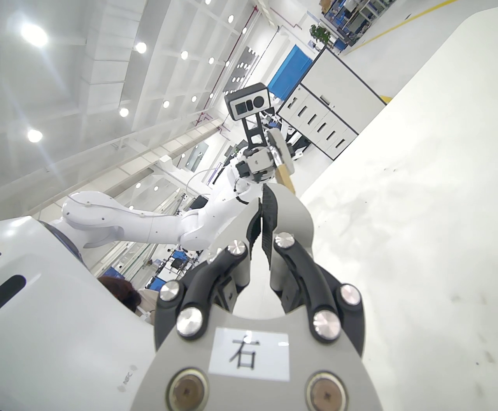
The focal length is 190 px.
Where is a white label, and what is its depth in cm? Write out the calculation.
Location: (241, 353)
Edges: (212, 350), (289, 358)
Span in the image = √((289 − 212)² + (358 − 350)²) = 77 px
True span ≈ 2.1 cm
Distance = focal length × true span / span in the image = 190 × 2.1 / 77 = 5.2 cm
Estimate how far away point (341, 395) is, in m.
0.041
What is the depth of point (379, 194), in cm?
31.2
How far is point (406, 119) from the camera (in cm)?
34.9
